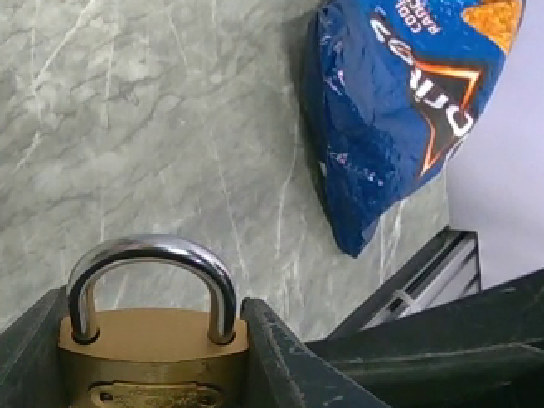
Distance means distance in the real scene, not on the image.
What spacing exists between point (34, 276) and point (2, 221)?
28mm

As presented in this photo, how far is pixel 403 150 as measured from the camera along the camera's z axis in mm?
429

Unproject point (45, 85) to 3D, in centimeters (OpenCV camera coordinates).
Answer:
(-9.4, -4.9, 26.2)

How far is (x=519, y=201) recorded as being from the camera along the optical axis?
0.64 metres

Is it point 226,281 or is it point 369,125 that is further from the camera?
point 369,125

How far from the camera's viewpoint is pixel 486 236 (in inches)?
26.61

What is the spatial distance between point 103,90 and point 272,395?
227mm

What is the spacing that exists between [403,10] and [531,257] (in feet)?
1.01

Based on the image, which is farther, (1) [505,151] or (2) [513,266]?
(2) [513,266]

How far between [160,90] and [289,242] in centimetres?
14.3

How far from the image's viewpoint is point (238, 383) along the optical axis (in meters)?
0.12

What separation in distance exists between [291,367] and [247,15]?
303mm

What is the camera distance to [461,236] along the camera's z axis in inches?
26.53

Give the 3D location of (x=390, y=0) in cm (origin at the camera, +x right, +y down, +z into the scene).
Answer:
(8.1, -14.1, 47.0)

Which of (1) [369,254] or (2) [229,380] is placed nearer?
(2) [229,380]

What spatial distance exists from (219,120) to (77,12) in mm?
105

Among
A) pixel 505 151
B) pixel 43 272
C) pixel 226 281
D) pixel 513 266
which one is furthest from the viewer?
pixel 513 266

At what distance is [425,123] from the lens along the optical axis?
0.44m

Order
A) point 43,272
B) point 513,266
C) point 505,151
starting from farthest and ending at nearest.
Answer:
point 513,266
point 505,151
point 43,272

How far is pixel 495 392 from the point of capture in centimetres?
17.2

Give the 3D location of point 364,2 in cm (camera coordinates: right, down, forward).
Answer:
(6.1, -13.5, 45.3)

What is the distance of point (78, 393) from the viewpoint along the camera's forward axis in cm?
11.9

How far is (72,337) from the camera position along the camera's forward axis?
11.8cm
